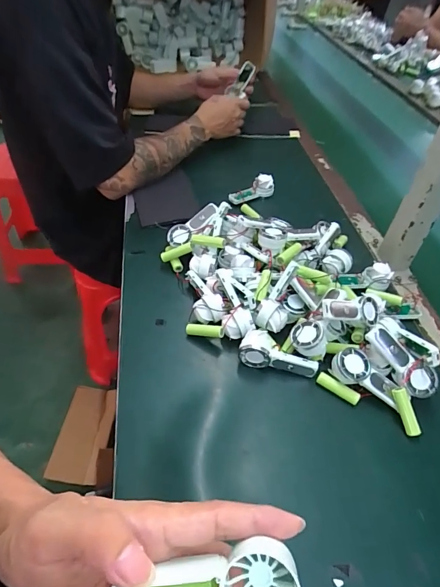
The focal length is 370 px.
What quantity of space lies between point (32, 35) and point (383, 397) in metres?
0.73

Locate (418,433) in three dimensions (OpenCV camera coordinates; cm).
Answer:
(21.2, 14.9, 39.6)

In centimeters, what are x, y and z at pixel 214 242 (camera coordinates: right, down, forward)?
(-0.7, -7.4, 54.1)

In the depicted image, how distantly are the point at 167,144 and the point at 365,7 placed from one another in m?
1.29

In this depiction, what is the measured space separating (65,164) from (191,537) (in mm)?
686

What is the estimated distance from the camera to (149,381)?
0.45 meters

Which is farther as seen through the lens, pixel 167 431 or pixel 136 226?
pixel 136 226

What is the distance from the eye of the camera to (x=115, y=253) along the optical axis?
2.927 feet

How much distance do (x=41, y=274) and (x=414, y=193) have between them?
1.57 m

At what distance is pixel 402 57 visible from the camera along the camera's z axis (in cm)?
125.1

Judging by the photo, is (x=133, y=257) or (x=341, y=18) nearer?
(x=133, y=257)

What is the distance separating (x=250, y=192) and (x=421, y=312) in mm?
370

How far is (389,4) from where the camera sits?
197.4cm

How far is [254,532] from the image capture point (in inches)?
7.97

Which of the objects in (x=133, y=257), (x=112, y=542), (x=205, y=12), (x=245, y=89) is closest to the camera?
(x=112, y=542)

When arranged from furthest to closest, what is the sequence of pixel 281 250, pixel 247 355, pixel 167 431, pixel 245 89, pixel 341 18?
pixel 341 18
pixel 245 89
pixel 281 250
pixel 247 355
pixel 167 431

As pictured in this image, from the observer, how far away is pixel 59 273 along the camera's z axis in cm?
163.4

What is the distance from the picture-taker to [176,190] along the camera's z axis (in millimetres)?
772

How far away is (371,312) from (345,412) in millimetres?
126

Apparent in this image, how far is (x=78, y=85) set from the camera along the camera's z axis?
2.084ft

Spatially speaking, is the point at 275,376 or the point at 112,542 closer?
the point at 112,542

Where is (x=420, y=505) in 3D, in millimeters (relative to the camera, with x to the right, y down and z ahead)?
(193, 204, 358)

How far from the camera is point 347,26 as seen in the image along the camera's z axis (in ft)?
4.53
